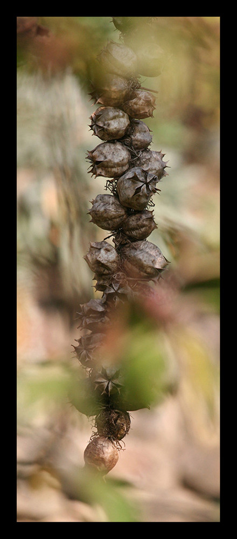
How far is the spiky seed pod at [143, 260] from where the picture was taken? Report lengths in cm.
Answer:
20.7 centimetres.
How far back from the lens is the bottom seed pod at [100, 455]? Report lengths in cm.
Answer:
21.7 centimetres.
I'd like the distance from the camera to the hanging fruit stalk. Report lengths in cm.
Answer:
21.2 centimetres.
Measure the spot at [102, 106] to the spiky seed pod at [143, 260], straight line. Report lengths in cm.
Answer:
4.7 centimetres.
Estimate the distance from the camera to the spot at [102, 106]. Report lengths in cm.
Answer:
21.0 centimetres.
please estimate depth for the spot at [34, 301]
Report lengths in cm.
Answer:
25.4 centimetres.
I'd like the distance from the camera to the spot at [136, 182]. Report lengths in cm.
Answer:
20.3 centimetres.
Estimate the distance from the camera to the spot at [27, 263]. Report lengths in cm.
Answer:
25.4 centimetres.
